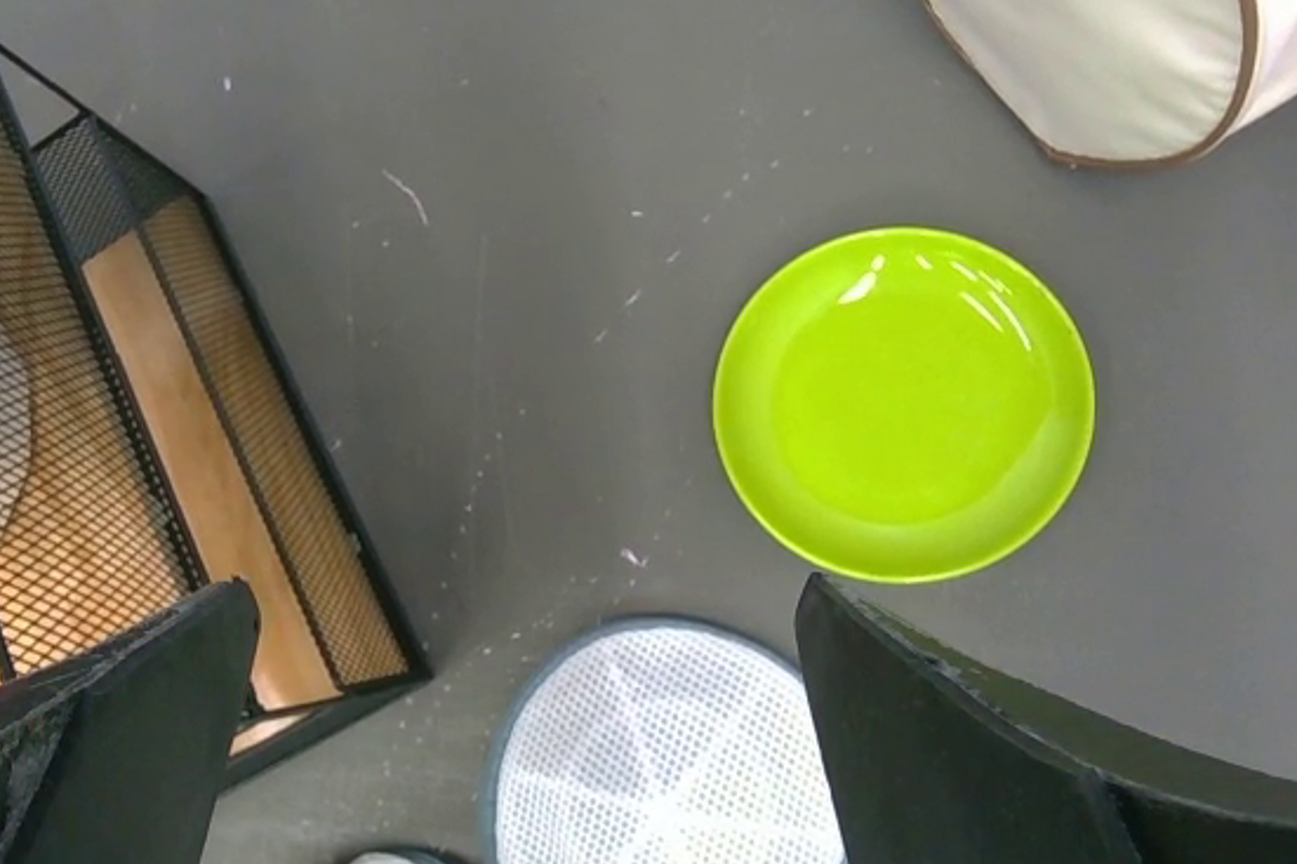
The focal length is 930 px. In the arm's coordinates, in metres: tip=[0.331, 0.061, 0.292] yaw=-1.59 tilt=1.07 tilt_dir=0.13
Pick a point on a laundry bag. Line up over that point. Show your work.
Laundry bag: pixel (1131, 24)
Going straight down, the gripper lands at: (693, 628)
Error right in the image ≈ 0.162 m
Error up in the image ≈ 0.201 m
Image right, in the arm's axes = (cos(yaw), sin(yaw)) = (cos(-1.59), sin(-1.59)) = (-0.019, -1.000)
Image up, in the arm's axes = (-sin(yaw), cos(yaw)) = (1.000, -0.019)
Move = error right · image right + error up · image up = 0.162 · (-0.019, -1.000) + 0.201 · (1.000, -0.019) = (0.198, -0.166) m
New position = tip + move = (0.331, 0.061) + (0.198, -0.166) = (0.529, -0.105) m
Distance to move = √(0.198² + (-0.166)²) = 0.258 m
Lined up before the move (within 0.02 m)? 0.258 ≥ 0.02, so no
